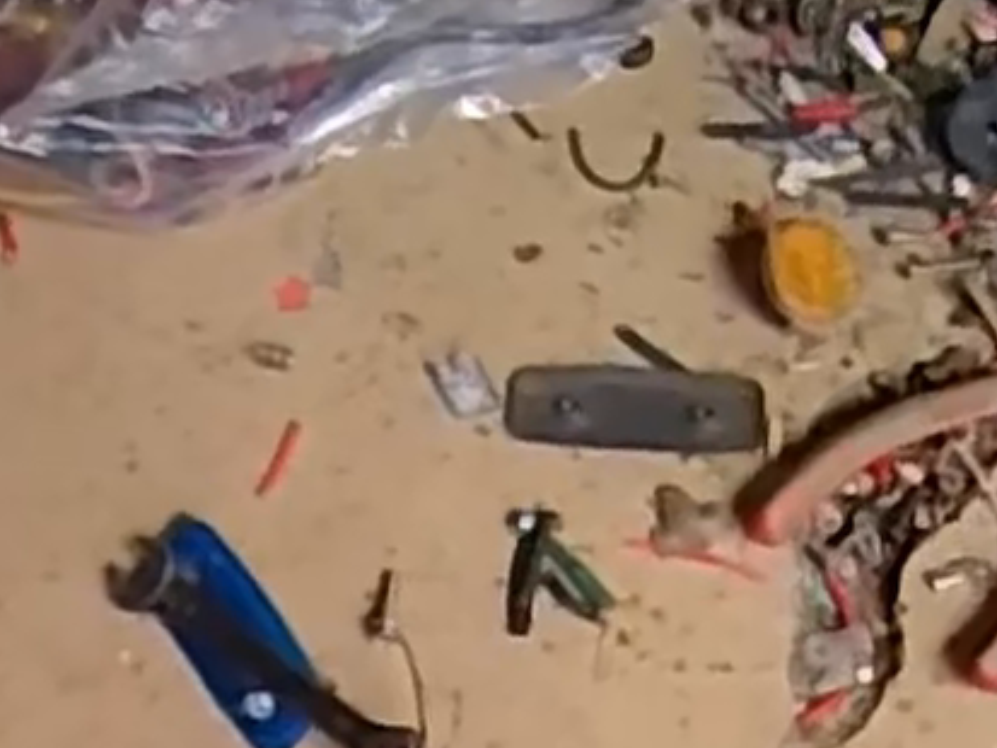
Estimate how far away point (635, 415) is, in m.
0.584
